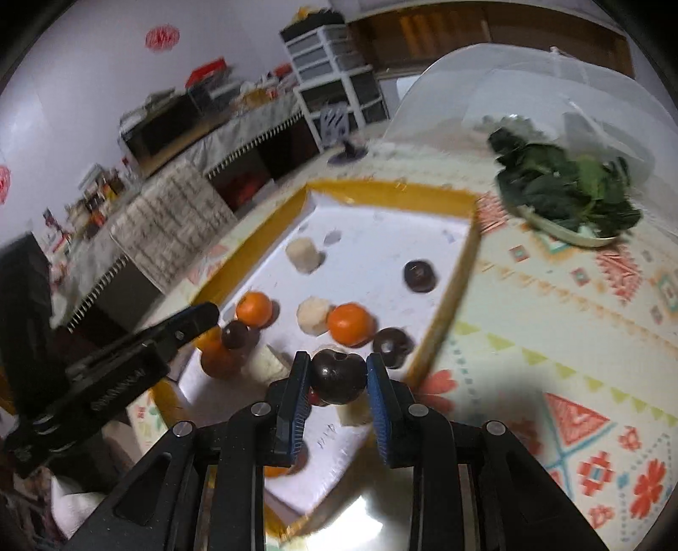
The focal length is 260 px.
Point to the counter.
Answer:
(572,339)

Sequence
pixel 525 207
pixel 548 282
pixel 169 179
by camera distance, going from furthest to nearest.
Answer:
pixel 169 179
pixel 525 207
pixel 548 282

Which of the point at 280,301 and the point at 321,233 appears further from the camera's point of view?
the point at 321,233

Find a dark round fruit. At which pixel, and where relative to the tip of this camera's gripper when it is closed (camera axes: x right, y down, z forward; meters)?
(338, 379), offset (0.000, 0.003, -0.017)

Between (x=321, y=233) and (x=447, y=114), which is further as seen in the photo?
(x=447, y=114)

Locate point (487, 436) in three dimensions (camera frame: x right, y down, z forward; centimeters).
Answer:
(4.7, 4.4, 6.1)

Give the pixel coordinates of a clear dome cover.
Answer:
(530, 85)

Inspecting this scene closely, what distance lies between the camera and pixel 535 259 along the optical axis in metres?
0.193

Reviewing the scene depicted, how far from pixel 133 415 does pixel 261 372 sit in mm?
239

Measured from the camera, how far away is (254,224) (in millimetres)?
409

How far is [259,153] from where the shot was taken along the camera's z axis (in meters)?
1.739

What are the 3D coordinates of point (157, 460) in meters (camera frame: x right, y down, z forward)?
(-0.050, 0.047, 0.049)

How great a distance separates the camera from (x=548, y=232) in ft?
0.667

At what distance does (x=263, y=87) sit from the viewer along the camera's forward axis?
3.788ft

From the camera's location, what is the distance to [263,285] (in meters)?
0.291

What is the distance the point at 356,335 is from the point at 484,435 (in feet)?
0.435

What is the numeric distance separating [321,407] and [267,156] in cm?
197.4

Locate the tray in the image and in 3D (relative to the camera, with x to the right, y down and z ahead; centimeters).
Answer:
(441, 322), at (7.3, 2.1, 16.8)

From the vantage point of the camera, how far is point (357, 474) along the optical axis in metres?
0.128

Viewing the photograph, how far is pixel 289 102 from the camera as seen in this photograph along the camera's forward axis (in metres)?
1.222

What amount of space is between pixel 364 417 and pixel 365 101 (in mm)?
1488
